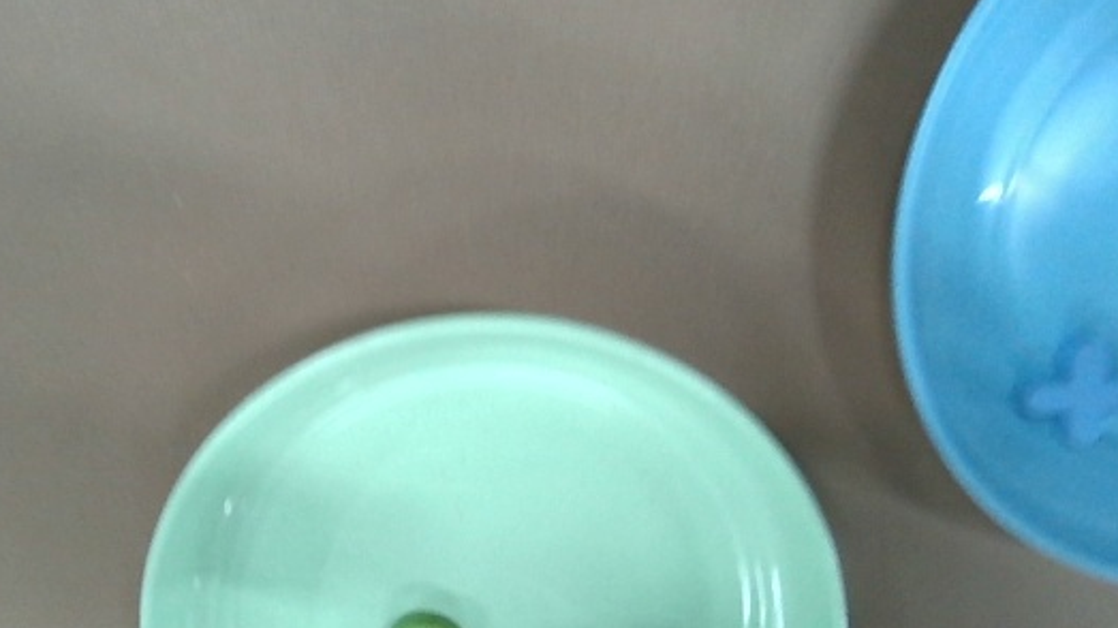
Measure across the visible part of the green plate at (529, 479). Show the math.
Real span: about 18.5 cm
Edge pixels: (157, 534), (840, 582)
Span in the image = sqrt((840 - 157)^2 + (582 - 534)^2) = 685 px
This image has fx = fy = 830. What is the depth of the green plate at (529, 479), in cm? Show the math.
Depth = focal length * real span / span in the image = 830 * 18.5 / 685 = 22.4 cm
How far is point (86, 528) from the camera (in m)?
0.254
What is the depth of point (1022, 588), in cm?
25.1
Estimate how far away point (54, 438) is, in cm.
24.6
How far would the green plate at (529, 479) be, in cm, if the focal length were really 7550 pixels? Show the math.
Depth = focal length * real span / span in the image = 7550 * 18.5 / 685 = 203.9 cm
